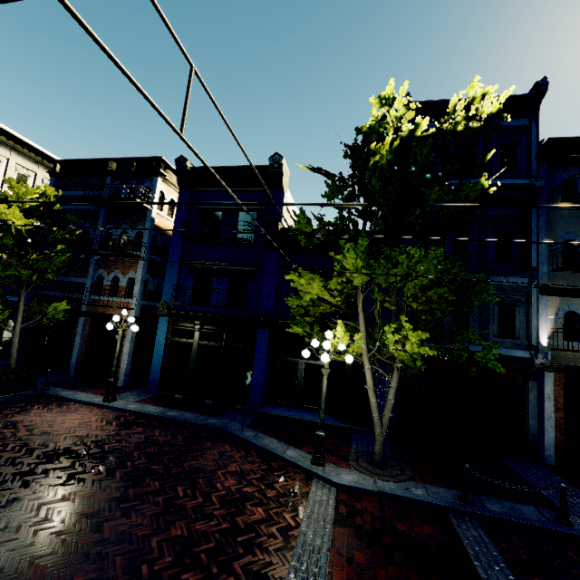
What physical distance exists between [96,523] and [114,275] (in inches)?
500

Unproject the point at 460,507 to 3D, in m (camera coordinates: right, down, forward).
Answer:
(3.92, 5.00, 6.66)

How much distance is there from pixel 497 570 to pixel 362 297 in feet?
19.5

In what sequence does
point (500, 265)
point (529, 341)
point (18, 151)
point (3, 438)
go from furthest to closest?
point (18, 151), point (500, 265), point (529, 341), point (3, 438)

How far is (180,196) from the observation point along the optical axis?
14.8 m

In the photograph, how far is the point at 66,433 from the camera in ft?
28.5

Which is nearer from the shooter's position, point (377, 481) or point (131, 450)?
point (377, 481)

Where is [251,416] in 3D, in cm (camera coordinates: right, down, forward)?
(-154, 506, 1161)

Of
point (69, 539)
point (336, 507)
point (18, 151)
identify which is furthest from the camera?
point (18, 151)

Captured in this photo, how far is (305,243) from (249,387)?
7025mm

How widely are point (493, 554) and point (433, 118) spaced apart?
1481cm

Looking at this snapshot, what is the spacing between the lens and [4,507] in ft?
17.6

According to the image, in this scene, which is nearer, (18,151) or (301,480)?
(301,480)

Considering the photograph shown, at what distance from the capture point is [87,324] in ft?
50.1

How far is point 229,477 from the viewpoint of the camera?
722cm

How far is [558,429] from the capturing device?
10.2 m

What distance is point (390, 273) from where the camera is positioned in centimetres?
857

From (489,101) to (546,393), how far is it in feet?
32.4

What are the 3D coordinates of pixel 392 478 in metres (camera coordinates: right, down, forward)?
(2.73, 5.01, 7.68)

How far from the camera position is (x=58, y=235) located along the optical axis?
11.9 metres

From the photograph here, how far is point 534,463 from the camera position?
32.2 ft

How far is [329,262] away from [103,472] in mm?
10258

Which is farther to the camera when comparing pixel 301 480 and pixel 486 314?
pixel 486 314
